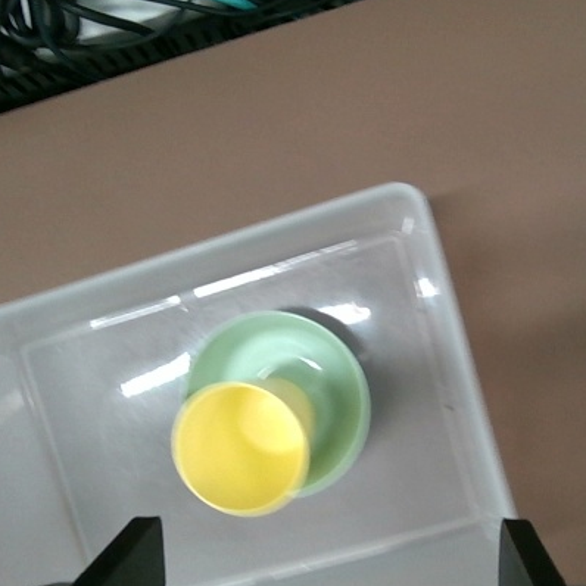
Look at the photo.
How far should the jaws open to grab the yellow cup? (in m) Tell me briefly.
The width of the yellow cup is 0.078 metres.
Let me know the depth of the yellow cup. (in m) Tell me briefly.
In camera coordinates, the yellow cup has a depth of 0.386 metres.
